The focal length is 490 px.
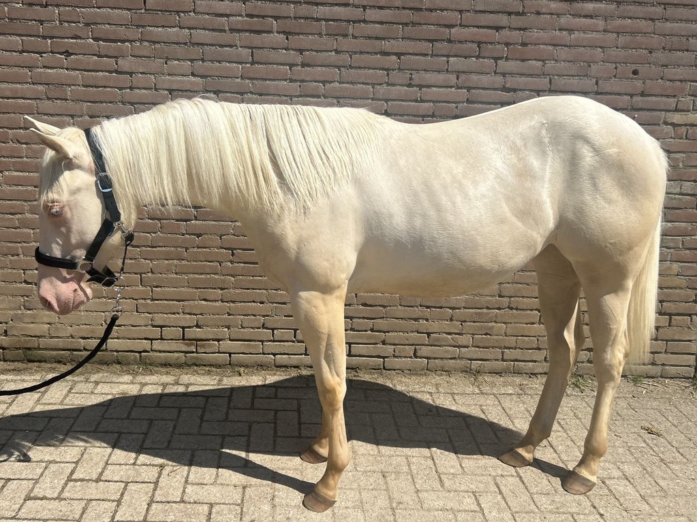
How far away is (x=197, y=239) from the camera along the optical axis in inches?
146

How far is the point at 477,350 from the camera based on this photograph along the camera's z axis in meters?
3.98

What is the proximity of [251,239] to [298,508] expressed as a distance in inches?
53.1

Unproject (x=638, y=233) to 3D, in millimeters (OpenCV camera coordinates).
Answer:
(1455, -141, 2517)

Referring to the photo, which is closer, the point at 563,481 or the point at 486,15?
the point at 563,481

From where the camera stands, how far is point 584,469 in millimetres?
2749

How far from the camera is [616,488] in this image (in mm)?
2744

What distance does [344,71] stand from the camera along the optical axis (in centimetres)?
354

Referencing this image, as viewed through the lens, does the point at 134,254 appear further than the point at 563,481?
Yes

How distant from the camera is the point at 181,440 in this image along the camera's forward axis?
2.94 metres

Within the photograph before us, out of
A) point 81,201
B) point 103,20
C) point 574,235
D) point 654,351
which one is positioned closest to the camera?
point 81,201

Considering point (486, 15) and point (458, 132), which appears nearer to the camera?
point (458, 132)

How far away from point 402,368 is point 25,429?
103 inches

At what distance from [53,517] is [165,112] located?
6.42 ft

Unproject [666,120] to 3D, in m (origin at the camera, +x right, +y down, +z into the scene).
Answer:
(2.39, -1.06, 3.77)

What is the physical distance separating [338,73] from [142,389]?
2.70 meters

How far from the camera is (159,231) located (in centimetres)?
367

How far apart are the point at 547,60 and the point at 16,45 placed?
12.6ft

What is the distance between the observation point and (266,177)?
2.27 meters

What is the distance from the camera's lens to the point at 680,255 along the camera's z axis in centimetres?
393

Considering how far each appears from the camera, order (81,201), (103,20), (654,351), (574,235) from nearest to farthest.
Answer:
1. (81,201)
2. (574,235)
3. (103,20)
4. (654,351)

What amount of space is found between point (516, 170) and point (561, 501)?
173 centimetres

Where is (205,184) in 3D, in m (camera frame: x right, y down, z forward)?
(-0.67, -0.36, 2.27)
